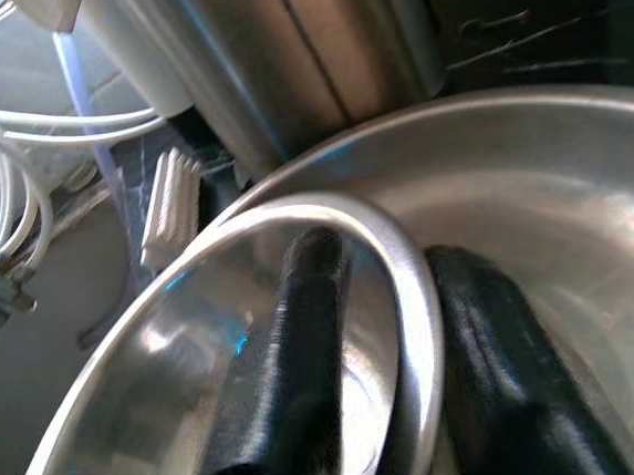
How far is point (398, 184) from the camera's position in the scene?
0.165 meters

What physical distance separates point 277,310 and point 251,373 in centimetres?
1.2

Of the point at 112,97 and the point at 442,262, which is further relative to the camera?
the point at 112,97

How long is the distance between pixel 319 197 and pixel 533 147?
0.066 metres

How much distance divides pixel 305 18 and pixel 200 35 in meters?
0.040

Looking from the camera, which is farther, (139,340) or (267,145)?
(267,145)

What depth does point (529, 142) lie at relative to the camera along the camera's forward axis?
0.428 ft

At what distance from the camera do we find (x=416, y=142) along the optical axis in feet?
0.521

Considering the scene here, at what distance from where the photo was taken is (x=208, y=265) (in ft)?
0.483

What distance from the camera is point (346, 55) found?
0.172 m

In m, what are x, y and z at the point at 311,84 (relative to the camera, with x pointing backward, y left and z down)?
(-0.179, 0.002, -0.061)

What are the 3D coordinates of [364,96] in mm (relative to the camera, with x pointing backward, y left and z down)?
(-181, -20, -57)

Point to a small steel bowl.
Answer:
(193, 343)

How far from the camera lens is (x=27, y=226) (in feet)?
0.917

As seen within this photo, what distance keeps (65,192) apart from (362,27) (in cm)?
33.9

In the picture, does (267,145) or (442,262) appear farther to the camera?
(267,145)

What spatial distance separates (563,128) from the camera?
0.122m

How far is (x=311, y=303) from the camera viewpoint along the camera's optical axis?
0.071m
